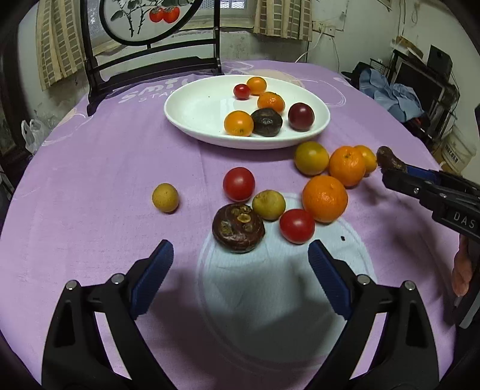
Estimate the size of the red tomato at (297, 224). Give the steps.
Physical span ≈ 2.9 cm
Endpoints: (297, 208), (297, 244)
Span in the image = 244 - 208 = 36 px
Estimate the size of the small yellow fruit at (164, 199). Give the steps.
Physical span ≈ 2.5 cm
Endpoints: (156, 208), (176, 188)
Span in the image = √((176 - 156)² + (208 - 188)²) = 28 px
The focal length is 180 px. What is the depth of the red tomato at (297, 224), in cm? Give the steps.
Depth = focal length × physical span / span in the image = 180 × 2.9 / 36 = 14.5 cm
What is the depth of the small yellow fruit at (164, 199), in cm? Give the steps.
Depth = focal length × physical span / span in the image = 180 × 2.5 / 28 = 16.1 cm
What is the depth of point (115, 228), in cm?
14.6
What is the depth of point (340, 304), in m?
0.063
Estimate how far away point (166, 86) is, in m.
0.353
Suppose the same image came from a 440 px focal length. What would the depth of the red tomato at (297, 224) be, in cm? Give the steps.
Depth = focal length × physical span / span in the image = 440 × 2.9 / 36 = 35.4 cm
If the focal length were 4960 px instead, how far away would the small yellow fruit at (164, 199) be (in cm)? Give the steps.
Depth = focal length × physical span / span in the image = 4960 × 2.5 / 28 = 442.9 cm
